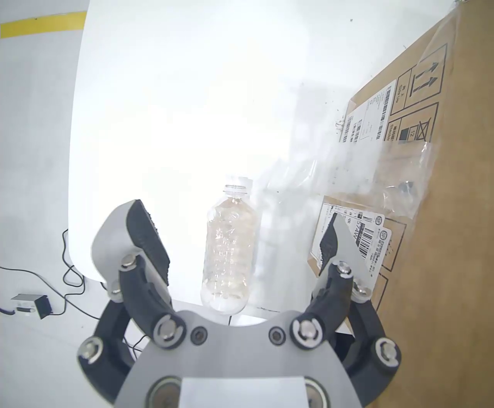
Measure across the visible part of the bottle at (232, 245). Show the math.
Physical size ~ 6.9 cm
Endpoints: (206, 243), (253, 247)
Apparent size = sqrt((253 - 206)**2 + (247 - 243)**2) = 47 px
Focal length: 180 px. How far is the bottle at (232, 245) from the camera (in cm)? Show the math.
Depth = focal length * physical size / apparent size = 180 * 6.9 / 47 = 26.4 cm
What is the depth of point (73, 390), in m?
1.16
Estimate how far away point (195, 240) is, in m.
0.29
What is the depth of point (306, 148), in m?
0.26
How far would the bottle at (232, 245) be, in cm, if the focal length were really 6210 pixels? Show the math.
Depth = focal length * physical size / apparent size = 6210 * 6.9 / 47 = 911.7 cm
